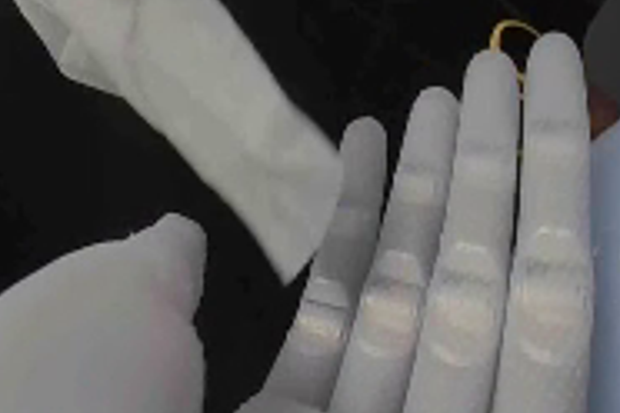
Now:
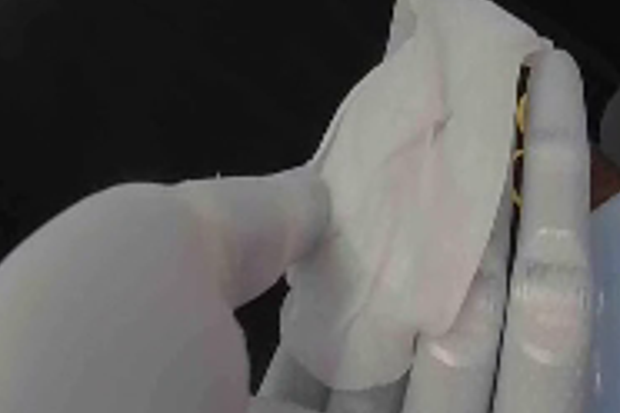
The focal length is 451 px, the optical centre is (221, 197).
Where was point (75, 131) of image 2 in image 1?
[41, 121]
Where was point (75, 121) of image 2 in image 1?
[41, 110]
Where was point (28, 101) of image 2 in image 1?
out of view
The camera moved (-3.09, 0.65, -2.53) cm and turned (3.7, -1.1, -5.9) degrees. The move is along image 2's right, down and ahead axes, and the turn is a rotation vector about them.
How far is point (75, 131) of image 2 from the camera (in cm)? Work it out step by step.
Match in image 1: (41, 121)
Lens distortion: too large to triangulate
Depth by eye: about 91.0 cm
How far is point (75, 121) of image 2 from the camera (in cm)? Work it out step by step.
Match in image 1: (41, 110)
Lens distortion: too large to triangulate
Depth by eye: about 91.9 cm
